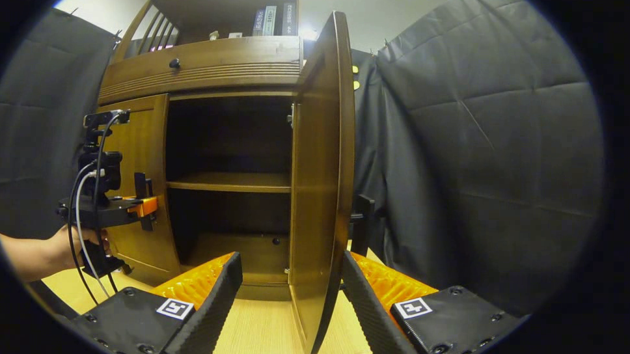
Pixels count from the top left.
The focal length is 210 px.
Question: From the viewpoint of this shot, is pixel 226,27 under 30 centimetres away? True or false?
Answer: False

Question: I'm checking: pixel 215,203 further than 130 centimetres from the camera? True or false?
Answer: False

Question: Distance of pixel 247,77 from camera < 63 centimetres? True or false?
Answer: True

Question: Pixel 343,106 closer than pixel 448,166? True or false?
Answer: True

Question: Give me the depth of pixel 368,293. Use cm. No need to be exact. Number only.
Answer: 9

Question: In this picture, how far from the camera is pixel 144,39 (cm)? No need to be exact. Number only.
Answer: 41

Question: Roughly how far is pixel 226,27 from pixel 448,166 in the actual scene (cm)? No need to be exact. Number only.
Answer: 118

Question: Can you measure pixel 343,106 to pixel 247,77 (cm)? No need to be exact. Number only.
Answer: 34

